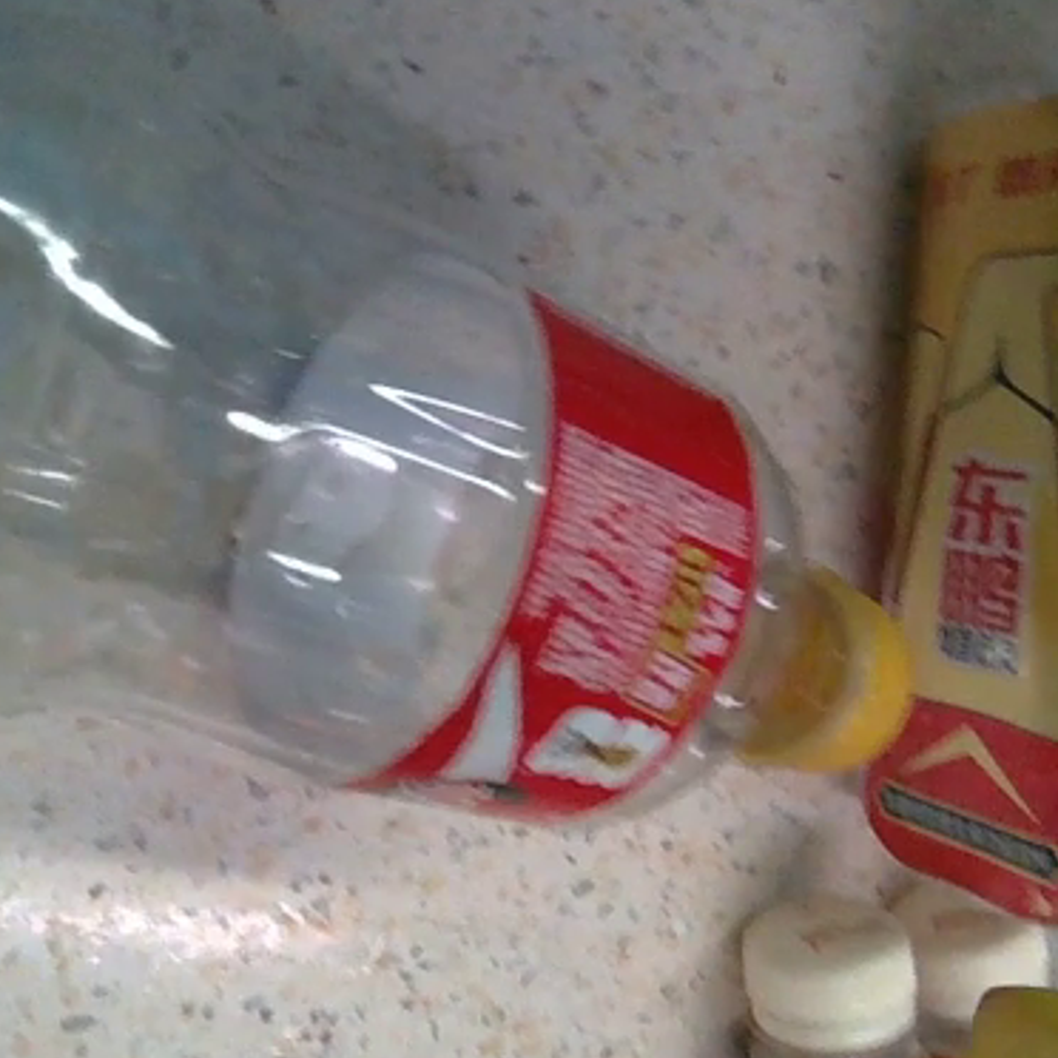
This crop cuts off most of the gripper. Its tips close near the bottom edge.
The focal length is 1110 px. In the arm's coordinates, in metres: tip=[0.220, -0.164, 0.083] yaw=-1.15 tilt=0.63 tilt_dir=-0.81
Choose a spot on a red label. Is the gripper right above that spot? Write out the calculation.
Red label: at (598, 681)
Where the gripper would land: (164, 768)
Gap right in the image ≈ 0.023 m
Gap up in the image ≈ 0.025 m
Image right, in the arm's axes = (cos(yaw), sin(yaw)) = (cos(-1.15), sin(-1.15)) = (0.408, -0.913)
Image up, in the arm's axes = (-sin(yaw), cos(yaw)) = (0.913, 0.408)
Move = gap right × image right + gap up × image up = 0.023 × (0.408, -0.913) + 0.025 × (0.913, 0.408) = (0.032, -0.011) m
New position = tip + move = (0.220, -0.164) + (0.032, -0.011) = (0.252, -0.175) m
Length of the move = √(0.032² + (-0.011)²) = 0.034 m
Lined up (within 0.02 m)? 0.034 ≥ 0.02, so no
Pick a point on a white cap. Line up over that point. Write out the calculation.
White cap: at (831, 982)
Where the gripper would land: (164, 768)
Gap right in the image ≈ 0.112 m
Gap up in the image ≈ -0.059 m
Image right, in the arm's axes = (cos(yaw), sin(yaw)) = (cos(-1.15), sin(-1.15)) = (0.408, -0.913)
Image up, in the arm's axes = (-sin(yaw), cos(yaw)) = (0.913, 0.408)
Move = gap right × image right + gap up × image up = 0.112 × (0.408, -0.913) + (-0.059) × (0.913, 0.408) = (-0.008, -0.126) m
New position = tip + move = (0.220, -0.164) + (-0.008, -0.126) = (0.212, -0.290) m
Length of the move = √((-0.008)² + (-0.126)²) = 0.126 m
Lined up before the move (within 0.02 m)? 0.126 ≥ 0.02, so no
